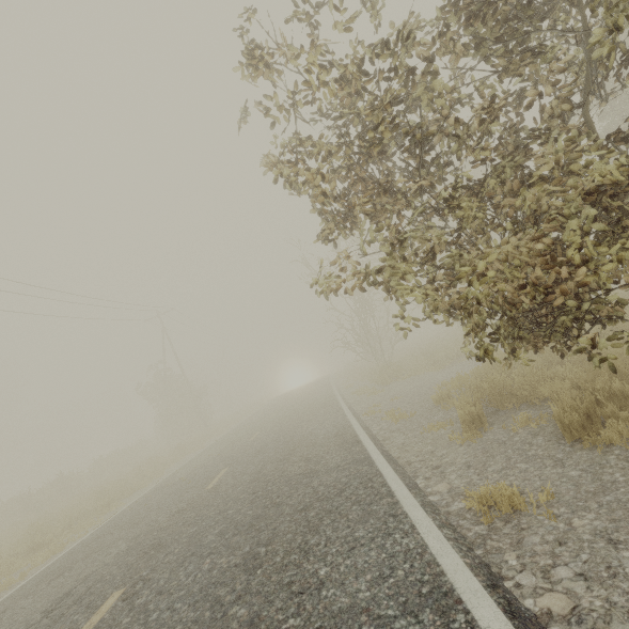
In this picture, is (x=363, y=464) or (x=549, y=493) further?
(x=363, y=464)

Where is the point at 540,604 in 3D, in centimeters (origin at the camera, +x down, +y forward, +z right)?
(181, 208, 141)

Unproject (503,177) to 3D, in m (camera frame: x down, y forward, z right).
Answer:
(-1.36, 3.41, 1.88)

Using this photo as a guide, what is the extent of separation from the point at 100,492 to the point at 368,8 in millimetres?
15662

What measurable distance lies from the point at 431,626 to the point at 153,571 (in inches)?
150

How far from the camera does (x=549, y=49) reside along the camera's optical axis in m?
3.06

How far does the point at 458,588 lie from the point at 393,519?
3.98 feet

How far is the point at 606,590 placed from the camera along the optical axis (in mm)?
2039

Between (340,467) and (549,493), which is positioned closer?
(549,493)

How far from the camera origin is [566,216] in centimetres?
275

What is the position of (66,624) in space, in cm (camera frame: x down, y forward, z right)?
(352, 385, -281)

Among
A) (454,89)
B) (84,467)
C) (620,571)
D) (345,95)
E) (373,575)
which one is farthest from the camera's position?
(84,467)

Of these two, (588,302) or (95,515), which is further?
(95,515)

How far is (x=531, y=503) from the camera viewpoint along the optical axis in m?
3.13

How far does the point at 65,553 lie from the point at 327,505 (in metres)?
7.09

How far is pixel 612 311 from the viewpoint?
3.29 m

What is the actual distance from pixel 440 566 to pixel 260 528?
8.61 ft

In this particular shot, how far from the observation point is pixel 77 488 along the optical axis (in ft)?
71.0

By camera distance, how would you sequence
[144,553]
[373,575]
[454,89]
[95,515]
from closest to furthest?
[373,575], [454,89], [144,553], [95,515]

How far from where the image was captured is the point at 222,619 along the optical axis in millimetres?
2829

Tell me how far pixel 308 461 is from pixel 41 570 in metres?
5.98

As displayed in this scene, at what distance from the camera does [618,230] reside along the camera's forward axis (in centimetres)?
299

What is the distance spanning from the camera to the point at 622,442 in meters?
3.48
